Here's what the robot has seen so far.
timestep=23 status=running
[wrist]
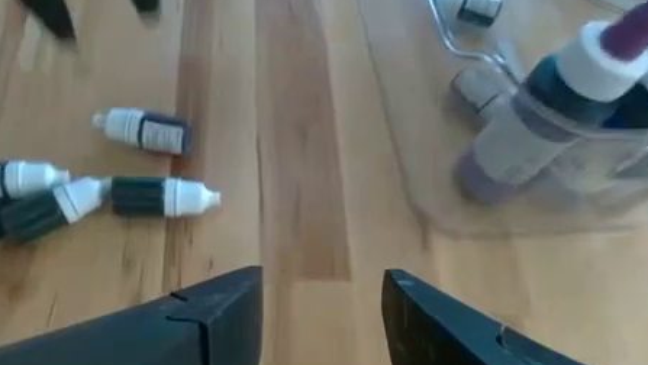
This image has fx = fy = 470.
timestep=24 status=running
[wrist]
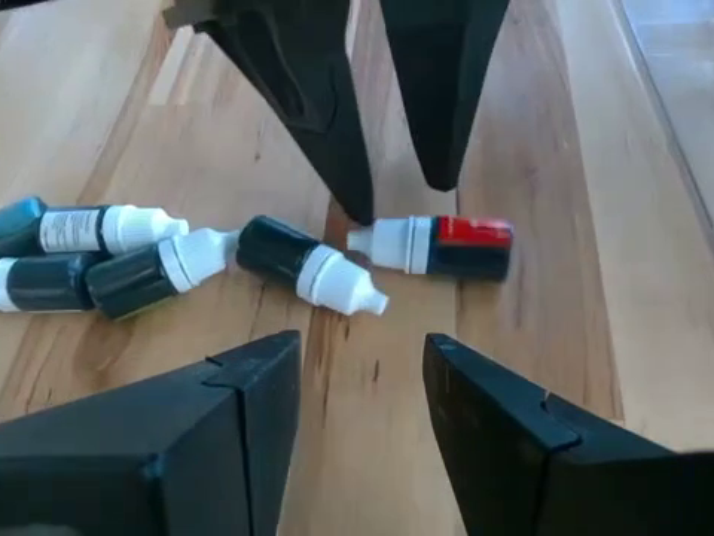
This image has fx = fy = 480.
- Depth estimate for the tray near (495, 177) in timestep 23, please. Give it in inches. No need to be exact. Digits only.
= 10
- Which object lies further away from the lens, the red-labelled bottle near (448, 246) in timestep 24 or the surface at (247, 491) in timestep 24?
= red-labelled bottle near (448, 246) in timestep 24
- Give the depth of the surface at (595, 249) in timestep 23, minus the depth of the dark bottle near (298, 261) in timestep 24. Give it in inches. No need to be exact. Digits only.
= 5
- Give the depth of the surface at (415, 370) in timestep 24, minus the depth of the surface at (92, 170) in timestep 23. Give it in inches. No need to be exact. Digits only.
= -3
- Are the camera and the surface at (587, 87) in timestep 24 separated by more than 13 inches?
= nope
